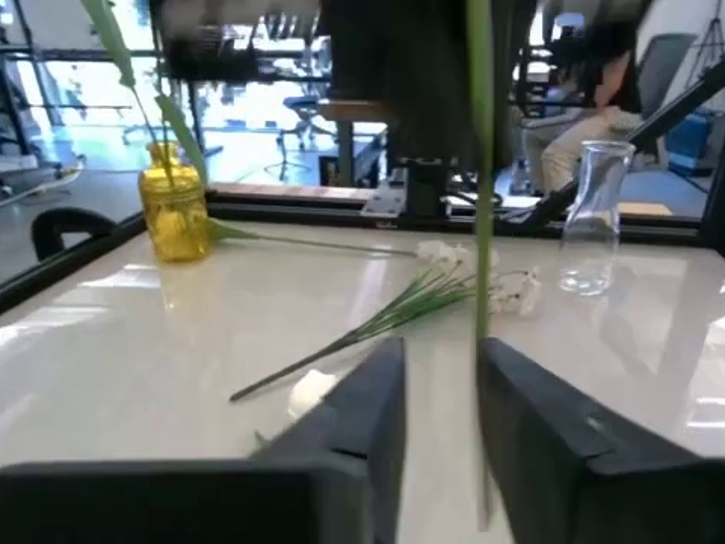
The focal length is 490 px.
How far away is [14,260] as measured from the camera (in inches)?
102.41

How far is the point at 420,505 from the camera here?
263mm

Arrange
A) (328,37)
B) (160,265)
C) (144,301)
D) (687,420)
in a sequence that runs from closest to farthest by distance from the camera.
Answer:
(328,37), (687,420), (144,301), (160,265)

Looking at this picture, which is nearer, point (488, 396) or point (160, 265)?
point (488, 396)

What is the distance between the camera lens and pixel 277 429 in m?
0.318

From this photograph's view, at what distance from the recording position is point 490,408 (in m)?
0.090

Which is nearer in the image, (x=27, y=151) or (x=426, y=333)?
(x=426, y=333)

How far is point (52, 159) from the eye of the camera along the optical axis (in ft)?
13.075

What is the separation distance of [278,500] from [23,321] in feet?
1.664

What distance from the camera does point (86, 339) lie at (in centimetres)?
42.2

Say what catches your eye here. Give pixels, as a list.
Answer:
- clear vase (591,212)

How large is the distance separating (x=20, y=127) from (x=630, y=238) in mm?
4483

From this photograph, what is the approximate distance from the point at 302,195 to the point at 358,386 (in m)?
0.678

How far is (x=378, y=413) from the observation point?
70 millimetres

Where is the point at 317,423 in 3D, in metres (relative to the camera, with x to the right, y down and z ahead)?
(-0.006, 0.021, 0.068)

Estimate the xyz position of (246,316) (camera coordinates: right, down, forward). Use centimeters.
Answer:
(-10.3, 4.0, 45.0)

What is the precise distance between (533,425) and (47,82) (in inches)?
195.88

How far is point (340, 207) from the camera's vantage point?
688mm
